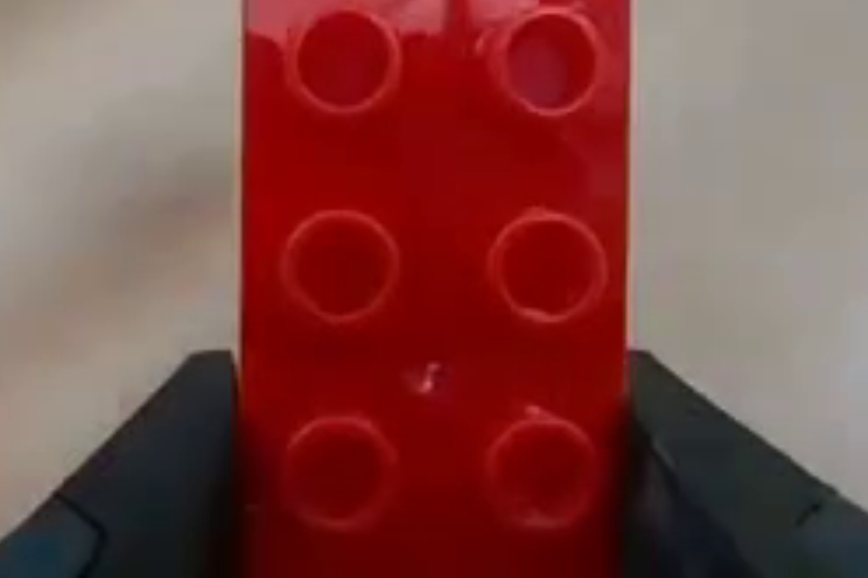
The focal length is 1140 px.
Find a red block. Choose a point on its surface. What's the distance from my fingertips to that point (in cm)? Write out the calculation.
Where the fingertips would meet: at (399, 418), depth ≈ 11.0 cm
Red block: at (432, 281), depth ≈ 8.7 cm
Forward = object depth - fingertip depth = 8.7 - 11.0 = -2.3 cm
Right of the fingertips ≈ 0.0 cm
Down from the fingertips ≈ -1.4 cm
Distance = sqrt(forward^2 + right^2 + down^2) = sqrt((-2.3)^2 + 0.0^2 + (-1.4)^2) = 2.7 cm
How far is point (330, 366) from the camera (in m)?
0.087
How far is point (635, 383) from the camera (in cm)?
9.3
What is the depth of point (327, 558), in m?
0.087
